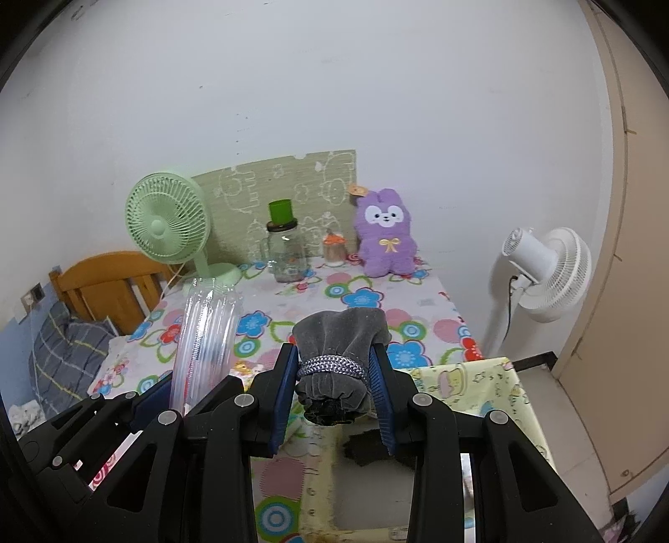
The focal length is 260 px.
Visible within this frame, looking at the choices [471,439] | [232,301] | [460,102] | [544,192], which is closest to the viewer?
[471,439]

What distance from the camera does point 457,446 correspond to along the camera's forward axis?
0.182 ft

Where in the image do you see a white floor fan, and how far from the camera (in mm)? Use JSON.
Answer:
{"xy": [548, 272], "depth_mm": 510}

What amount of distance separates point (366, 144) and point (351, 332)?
591mm

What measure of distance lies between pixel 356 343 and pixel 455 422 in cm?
5.6

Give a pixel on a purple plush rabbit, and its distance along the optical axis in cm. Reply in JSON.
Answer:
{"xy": [385, 238], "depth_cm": 55.8}

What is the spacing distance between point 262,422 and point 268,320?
42.4 cm

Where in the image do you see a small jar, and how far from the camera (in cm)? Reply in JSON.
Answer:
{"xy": [333, 249], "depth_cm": 62.1}

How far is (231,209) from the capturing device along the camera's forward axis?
0.65 metres

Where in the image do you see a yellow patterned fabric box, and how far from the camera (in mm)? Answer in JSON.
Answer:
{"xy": [481, 380], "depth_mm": 223}

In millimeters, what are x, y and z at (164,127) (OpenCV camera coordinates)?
(-475, -451, 510)

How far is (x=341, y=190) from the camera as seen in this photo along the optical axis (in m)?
0.63

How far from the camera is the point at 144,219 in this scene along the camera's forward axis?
1.381 ft

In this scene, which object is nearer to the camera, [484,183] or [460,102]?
[460,102]

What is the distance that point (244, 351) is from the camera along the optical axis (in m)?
0.41

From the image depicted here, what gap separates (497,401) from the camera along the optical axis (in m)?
0.21

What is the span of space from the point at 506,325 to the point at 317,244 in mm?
631

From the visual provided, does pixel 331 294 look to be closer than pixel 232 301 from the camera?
No

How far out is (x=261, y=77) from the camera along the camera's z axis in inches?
18.44

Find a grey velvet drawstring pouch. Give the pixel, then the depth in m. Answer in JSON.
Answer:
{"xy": [339, 355], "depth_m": 0.107}

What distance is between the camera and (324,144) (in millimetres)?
570

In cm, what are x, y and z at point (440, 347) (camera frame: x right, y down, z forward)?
(17.0, 9.6, 37.2)
